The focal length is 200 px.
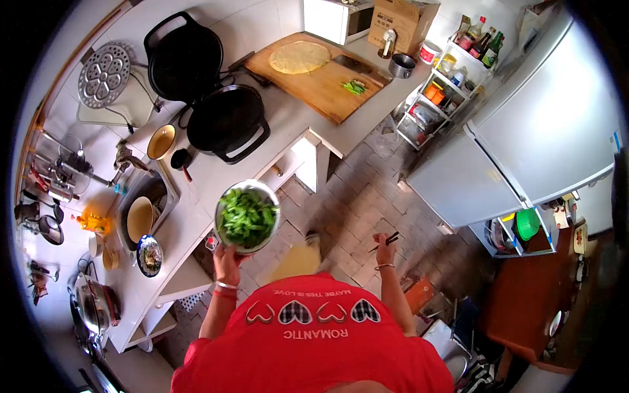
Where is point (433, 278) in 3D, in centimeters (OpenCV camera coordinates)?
(96.3, 68.9, 142.3)

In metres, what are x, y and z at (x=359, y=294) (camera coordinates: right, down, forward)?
(0.065, 0.164, 0.307)

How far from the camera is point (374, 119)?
78.9 centimetres

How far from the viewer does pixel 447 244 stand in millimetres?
1379

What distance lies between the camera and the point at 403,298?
1.538 ft

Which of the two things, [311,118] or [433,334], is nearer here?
[311,118]

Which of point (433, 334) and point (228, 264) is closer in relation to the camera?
point (228, 264)

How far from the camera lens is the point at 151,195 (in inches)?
29.85

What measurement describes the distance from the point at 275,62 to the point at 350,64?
1.226ft

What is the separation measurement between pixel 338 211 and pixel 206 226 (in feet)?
3.075

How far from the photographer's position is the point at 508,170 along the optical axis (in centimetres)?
53.7

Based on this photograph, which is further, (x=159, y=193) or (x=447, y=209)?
(x=447, y=209)

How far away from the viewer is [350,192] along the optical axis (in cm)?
144.2

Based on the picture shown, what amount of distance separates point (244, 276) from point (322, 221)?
2.122ft

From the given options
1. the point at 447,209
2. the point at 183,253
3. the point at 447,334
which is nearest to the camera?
the point at 183,253

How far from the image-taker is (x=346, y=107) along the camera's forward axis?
74.1 centimetres

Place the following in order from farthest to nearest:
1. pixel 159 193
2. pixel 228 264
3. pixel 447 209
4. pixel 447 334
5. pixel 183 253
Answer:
pixel 447 209 → pixel 447 334 → pixel 159 193 → pixel 183 253 → pixel 228 264

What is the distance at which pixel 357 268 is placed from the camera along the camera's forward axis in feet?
4.299

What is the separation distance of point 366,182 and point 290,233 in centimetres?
66.1

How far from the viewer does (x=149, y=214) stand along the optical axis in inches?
26.58

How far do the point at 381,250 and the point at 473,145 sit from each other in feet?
3.097

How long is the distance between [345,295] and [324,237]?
107.2 cm

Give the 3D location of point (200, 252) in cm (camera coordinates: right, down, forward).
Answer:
(-96.0, 44.1, 135.8)
